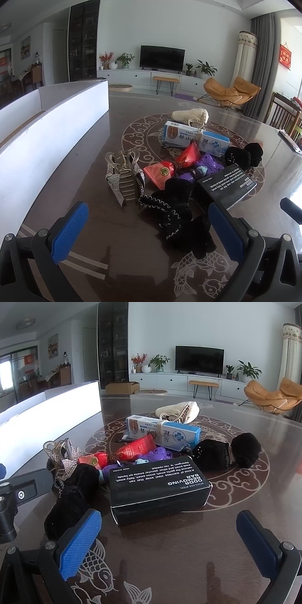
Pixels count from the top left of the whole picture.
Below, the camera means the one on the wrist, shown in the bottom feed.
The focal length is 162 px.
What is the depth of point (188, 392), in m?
2.647
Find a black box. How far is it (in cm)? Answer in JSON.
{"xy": [157, 491], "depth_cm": 13.8}
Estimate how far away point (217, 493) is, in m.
0.196
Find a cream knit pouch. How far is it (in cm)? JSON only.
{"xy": [181, 411], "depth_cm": 30.9}
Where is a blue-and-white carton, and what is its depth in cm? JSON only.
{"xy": [165, 434], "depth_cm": 24.4}
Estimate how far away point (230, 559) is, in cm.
12.4
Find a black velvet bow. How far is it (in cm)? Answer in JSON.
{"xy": [213, 454], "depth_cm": 20.0}
